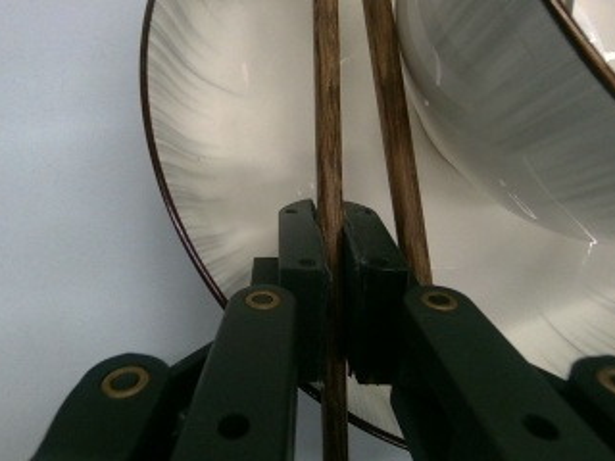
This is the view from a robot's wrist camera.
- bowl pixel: (531, 116)
